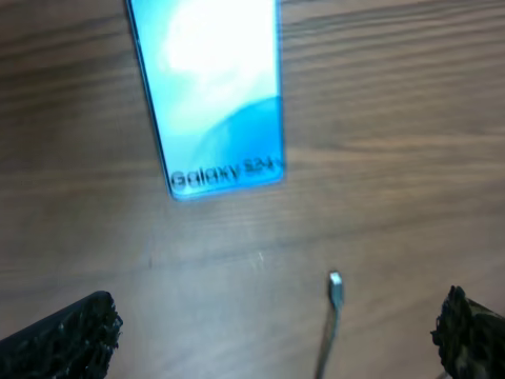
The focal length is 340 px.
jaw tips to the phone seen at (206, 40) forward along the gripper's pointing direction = 125 millimeters.
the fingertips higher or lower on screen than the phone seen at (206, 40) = Lower.
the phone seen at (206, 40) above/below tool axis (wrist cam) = Up 64 millimeters.
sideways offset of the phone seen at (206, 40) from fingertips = Left 40 millimeters.
